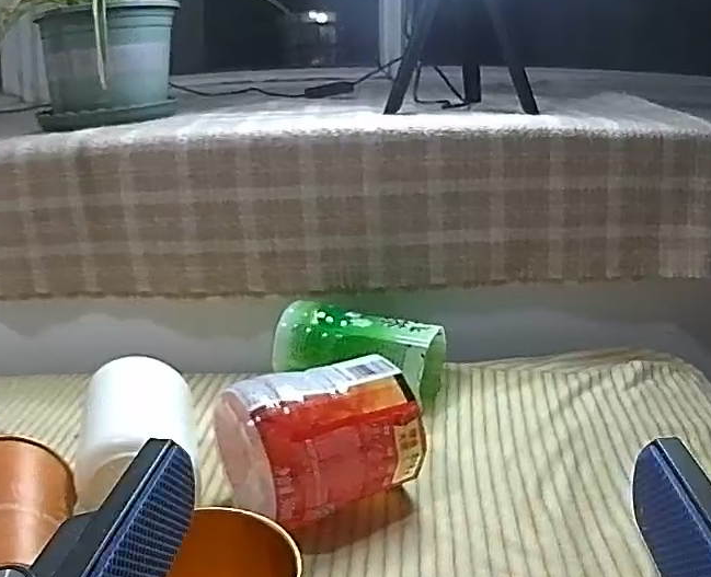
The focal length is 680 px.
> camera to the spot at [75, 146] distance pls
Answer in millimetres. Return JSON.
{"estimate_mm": 496}
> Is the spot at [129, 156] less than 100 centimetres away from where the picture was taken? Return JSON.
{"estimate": true}
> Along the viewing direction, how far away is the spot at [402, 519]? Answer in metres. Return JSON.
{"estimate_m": 0.358}
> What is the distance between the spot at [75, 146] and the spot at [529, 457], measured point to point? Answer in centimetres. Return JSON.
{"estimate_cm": 40.6}
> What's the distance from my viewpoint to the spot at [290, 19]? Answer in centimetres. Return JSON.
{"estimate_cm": 120.0}
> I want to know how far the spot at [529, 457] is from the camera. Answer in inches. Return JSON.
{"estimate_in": 15.5}
